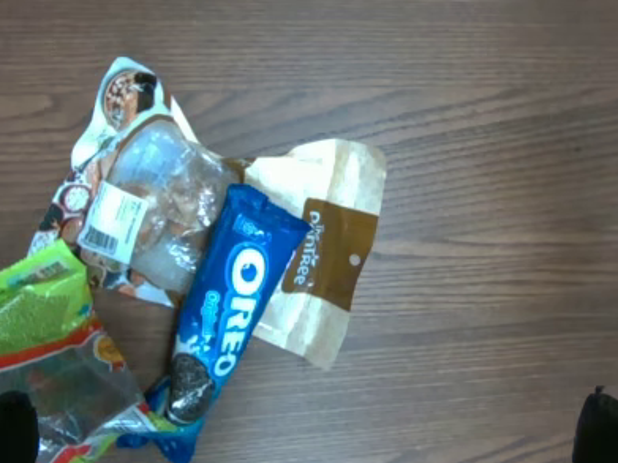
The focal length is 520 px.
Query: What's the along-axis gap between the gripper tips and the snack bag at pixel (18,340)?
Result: approximately 180 mm
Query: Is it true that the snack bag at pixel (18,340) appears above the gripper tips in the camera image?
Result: yes
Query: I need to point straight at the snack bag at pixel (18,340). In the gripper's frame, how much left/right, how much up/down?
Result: left 170 mm, down 118 mm
